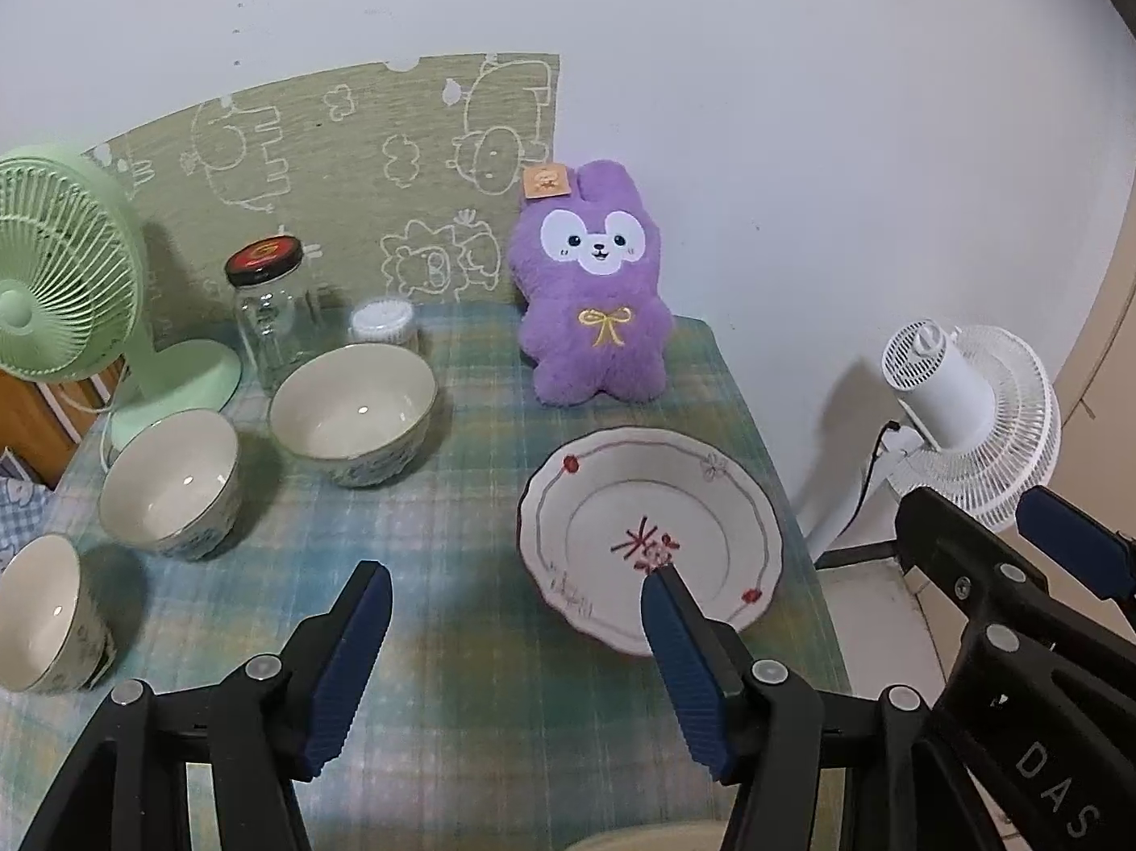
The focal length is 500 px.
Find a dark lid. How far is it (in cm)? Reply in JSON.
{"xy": [274, 255], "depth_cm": 35.7}
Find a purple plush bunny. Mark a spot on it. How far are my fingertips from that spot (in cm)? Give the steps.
Where the fingertips would meet: pixel (514, 570), depth ≈ 13.1 cm
Purple plush bunny: pixel (583, 251), depth ≈ 38.6 cm
Ahead = object depth - fingertip depth = 38.6 - 13.1 = 25.5 cm
Right of the fingertips ≈ 5.7 cm
Down from the fingertips ≈ -19.1 cm
Straight-line distance = √(ahead² + right² + down²) = √(25.5² + 5.7² + (-19.1)²) = 32.4 cm
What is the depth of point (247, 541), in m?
0.33
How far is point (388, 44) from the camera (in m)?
0.33
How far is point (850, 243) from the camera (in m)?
0.46
